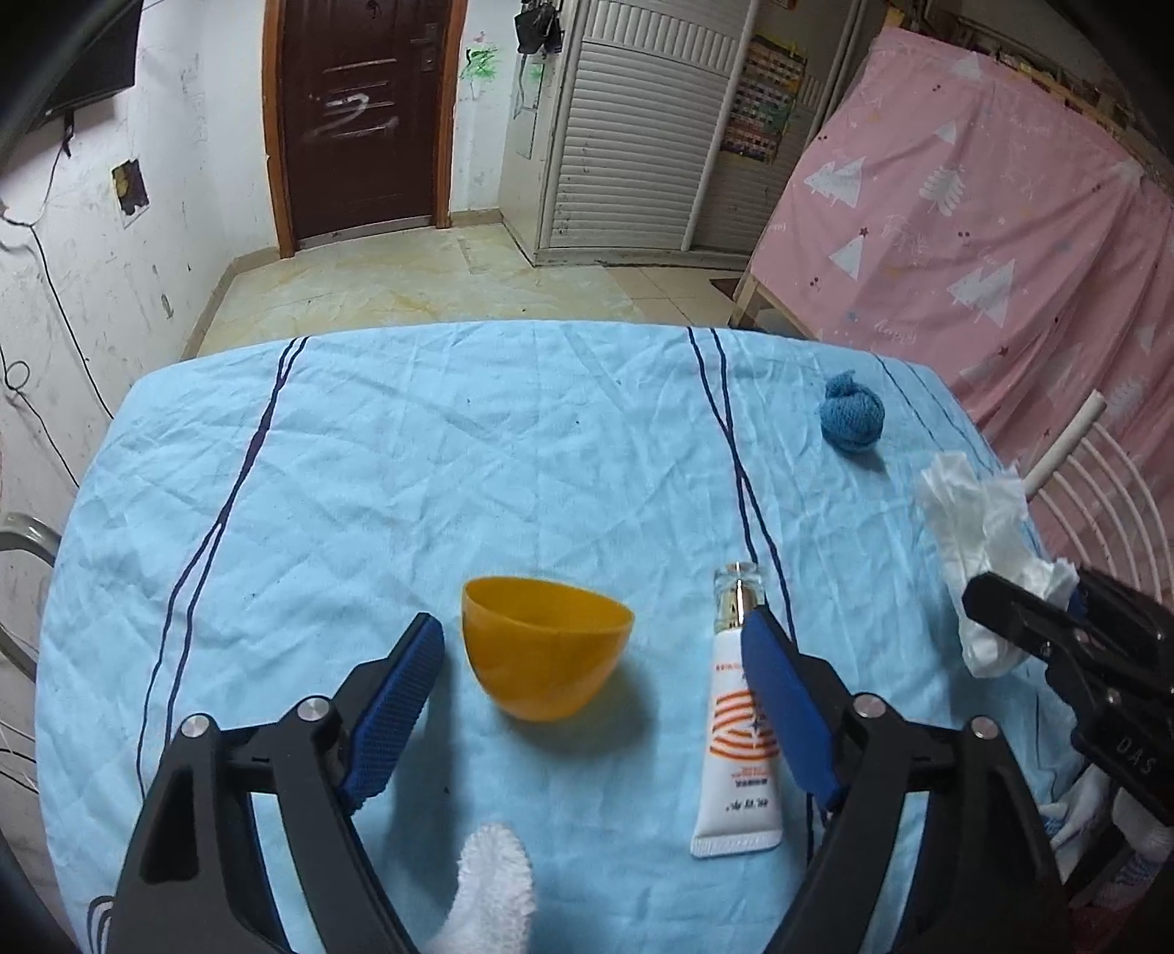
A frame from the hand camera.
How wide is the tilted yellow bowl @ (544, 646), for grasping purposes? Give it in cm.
~3.5 cm
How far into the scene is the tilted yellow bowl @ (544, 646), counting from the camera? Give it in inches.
~3.5 in
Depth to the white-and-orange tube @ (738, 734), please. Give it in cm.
~10.7 cm
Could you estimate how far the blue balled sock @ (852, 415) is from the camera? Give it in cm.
~19.0 cm
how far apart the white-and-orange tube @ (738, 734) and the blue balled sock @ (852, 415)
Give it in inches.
~6.3 in
